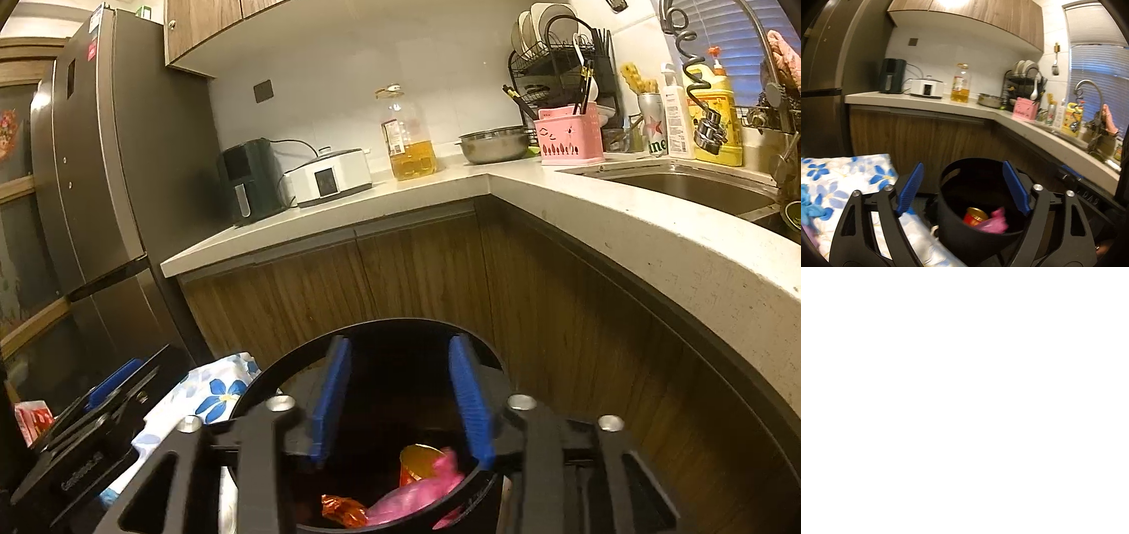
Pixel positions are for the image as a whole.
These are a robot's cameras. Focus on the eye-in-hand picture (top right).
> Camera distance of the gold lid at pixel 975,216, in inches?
Approx. 12.3 inches.
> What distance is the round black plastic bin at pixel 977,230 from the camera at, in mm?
Approx. 121 millimetres.
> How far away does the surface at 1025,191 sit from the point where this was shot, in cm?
Approx. 7.8 centimetres.
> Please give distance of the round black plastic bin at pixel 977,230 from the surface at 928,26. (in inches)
Approx. 57.7 inches.
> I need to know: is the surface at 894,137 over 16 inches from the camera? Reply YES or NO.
YES.
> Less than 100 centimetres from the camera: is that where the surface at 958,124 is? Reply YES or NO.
YES.
